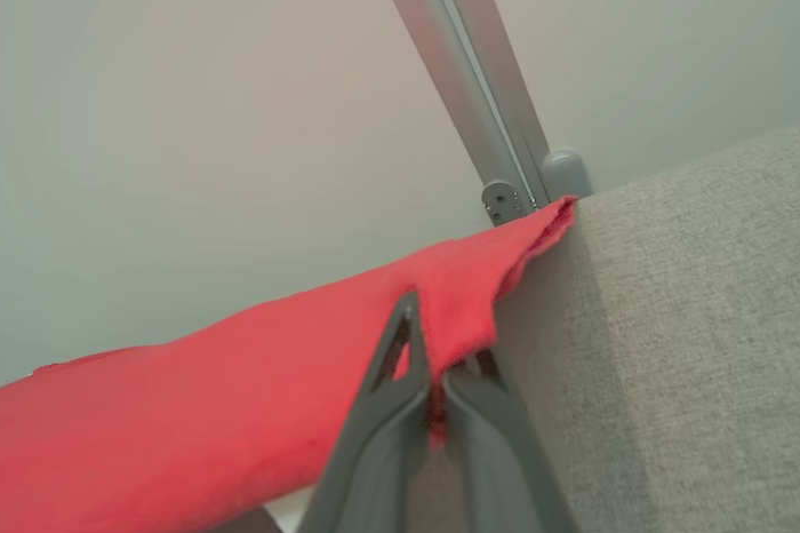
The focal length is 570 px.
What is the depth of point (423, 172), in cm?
56.7
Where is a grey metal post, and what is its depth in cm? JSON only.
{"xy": [450, 37], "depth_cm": 48.8}
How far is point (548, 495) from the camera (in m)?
0.06
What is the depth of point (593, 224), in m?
0.26
